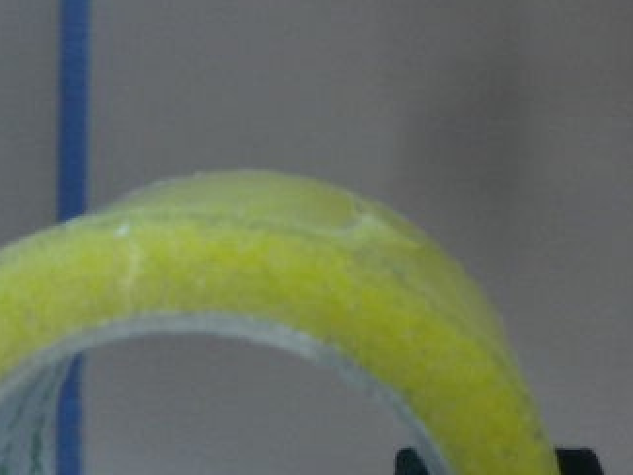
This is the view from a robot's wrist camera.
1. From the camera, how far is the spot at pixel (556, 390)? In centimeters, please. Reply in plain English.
The spot at pixel (556, 390) appears at a camera distance of 30.8 centimeters.
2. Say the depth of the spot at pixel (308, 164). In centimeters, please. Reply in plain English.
The camera is separated from the spot at pixel (308, 164) by 31.3 centimeters.
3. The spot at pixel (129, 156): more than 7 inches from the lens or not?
Yep.
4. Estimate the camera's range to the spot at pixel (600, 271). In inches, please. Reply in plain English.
The spot at pixel (600, 271) has a depth from the camera of 11.8 inches.
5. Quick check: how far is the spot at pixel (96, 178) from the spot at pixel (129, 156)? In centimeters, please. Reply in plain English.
The segment joining the spot at pixel (96, 178) and the spot at pixel (129, 156) has a length of 1.4 centimeters.
